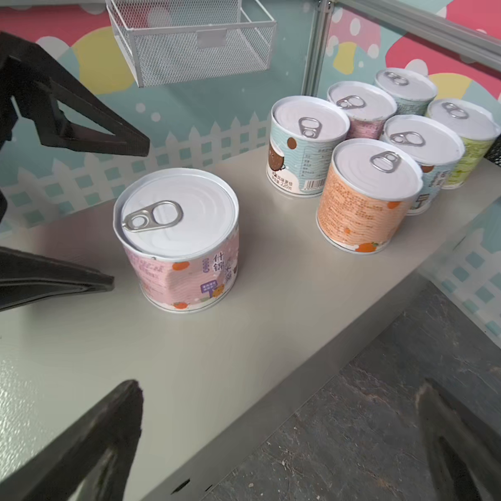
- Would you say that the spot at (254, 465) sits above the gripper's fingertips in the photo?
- no
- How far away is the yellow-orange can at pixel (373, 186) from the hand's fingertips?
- 17 cm
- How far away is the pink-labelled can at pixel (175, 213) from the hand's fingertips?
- 12 cm
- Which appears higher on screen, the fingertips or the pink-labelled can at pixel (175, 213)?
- the pink-labelled can at pixel (175, 213)
